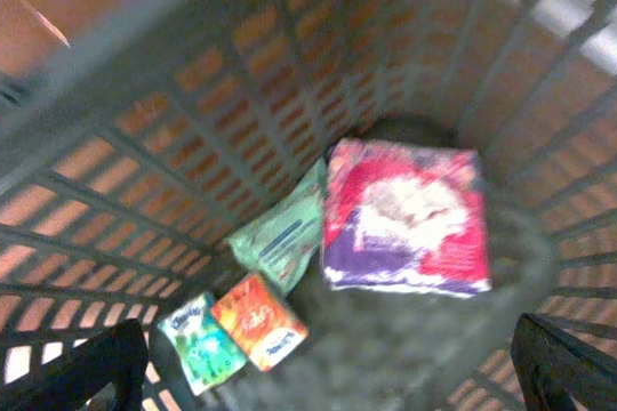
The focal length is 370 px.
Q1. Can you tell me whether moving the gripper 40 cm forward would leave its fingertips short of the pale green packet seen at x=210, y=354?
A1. no

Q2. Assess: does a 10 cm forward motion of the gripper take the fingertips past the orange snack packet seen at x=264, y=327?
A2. no

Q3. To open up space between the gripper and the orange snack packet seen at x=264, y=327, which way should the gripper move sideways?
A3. right

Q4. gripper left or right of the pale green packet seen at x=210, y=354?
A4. right

